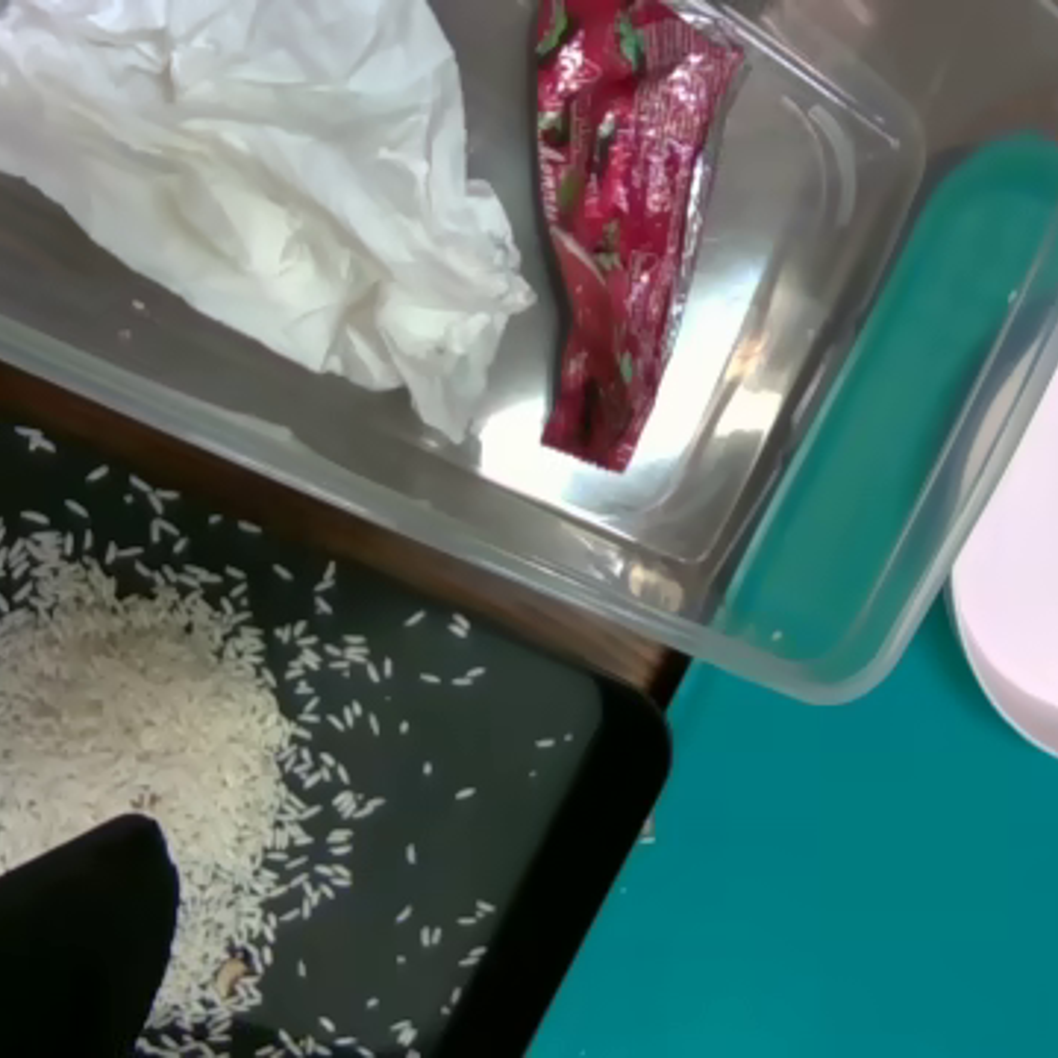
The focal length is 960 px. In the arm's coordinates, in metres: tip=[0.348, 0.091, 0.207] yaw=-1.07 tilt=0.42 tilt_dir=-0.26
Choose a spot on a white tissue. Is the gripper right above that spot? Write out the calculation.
White tissue: at (236, 130)
Going straight down, the gripper lands at: (430, 542)
Offset right in the image ≈ -0.048 m
Offset up in the image ≈ 0.108 m
Image right, in the arm's axes = (cos(yaw), sin(yaw)) = (cos(-1.07), sin(-1.07)) = (0.480, -0.877)
Image up, in the arm's axes = (-sin(yaw), cos(yaw)) = (0.877, 0.480)
Move = offset right × image right + offset up × image up = -0.048 × (0.480, -0.877) + 0.108 × (0.877, 0.480) = (0.072, 0.094) m
Goal = tip + move = (0.348, 0.091) + (0.072, 0.094) = (0.420, 0.185) m
Distance to move = √(0.072² + 0.094²) = 0.118 m
Lined up (within 0.02 m)? 0.118 ≥ 0.02, so no
